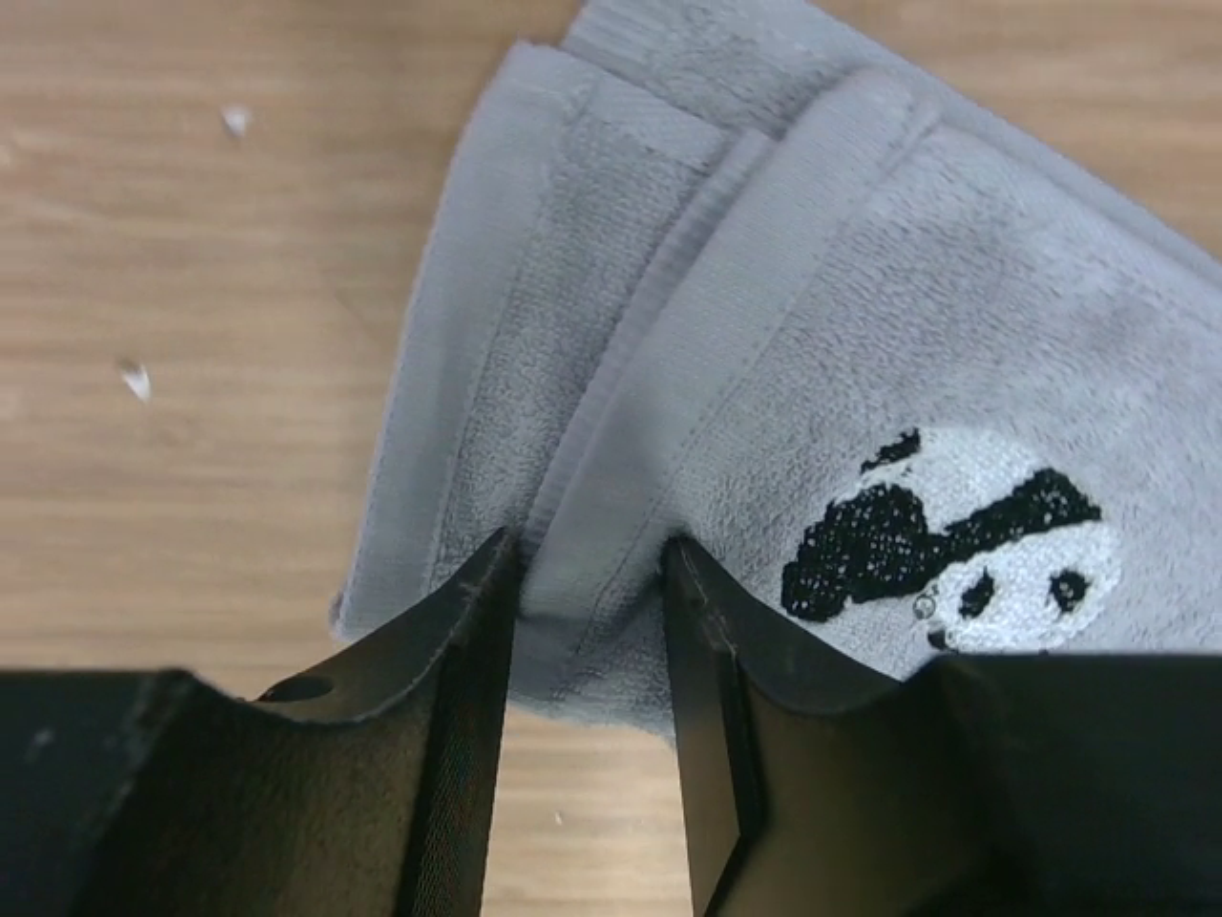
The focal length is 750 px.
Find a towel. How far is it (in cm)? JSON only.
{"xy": [575, 172], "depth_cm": 12.6}
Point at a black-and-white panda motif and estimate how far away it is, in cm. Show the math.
Location: (957, 524)
Edges: (827, 511), (1118, 572)
Size in the image = √((1118 − 827)² + (572 − 511)²) = 297 px
Physical size ≈ 6.0 cm
Depth = focal length × physical size / size in the image = 750 × 6.0 / 297 = 15.2 cm
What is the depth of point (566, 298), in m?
0.134
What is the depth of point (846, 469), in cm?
14.0
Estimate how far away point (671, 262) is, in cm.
13.1
